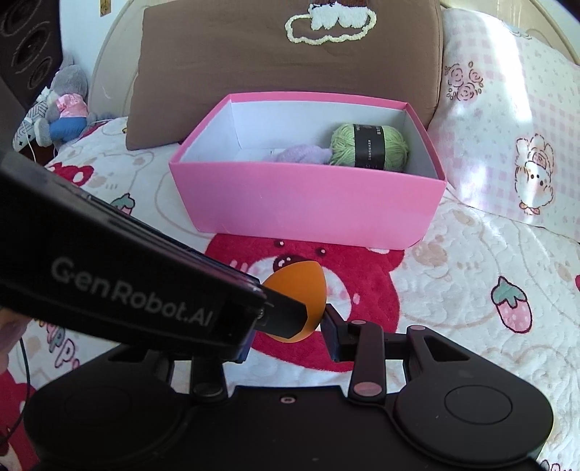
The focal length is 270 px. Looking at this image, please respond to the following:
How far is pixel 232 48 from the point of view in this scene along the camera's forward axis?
14.64 inches

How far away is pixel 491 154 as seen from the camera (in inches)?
11.97

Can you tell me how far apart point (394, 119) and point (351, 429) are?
422 millimetres

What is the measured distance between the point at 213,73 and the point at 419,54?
0.35 metres

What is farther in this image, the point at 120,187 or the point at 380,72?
the point at 120,187

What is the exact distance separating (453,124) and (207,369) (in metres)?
0.45

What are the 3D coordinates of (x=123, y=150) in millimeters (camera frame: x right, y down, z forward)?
(-372, -224, 499)

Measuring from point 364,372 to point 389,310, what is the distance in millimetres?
214

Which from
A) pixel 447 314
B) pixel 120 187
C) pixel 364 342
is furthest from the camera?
pixel 120 187

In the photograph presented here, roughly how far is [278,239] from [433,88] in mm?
362

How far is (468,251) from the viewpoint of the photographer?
0.30 m

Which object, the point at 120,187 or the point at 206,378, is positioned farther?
the point at 120,187

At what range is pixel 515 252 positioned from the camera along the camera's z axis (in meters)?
0.28

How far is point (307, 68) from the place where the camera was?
0.36 meters

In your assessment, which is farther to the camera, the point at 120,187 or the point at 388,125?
the point at 120,187

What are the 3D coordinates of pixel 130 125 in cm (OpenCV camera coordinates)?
(-34.3, -27.3, 47.3)

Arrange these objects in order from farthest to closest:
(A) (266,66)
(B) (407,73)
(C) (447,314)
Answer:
(A) (266,66)
(B) (407,73)
(C) (447,314)

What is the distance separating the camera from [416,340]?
0.08m

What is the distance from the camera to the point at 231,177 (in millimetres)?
258

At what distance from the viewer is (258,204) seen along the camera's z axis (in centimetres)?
28.3

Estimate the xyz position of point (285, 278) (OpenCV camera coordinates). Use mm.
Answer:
(-1, 15, 141)

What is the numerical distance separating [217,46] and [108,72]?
59.9 centimetres

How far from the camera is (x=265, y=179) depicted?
0.26 meters
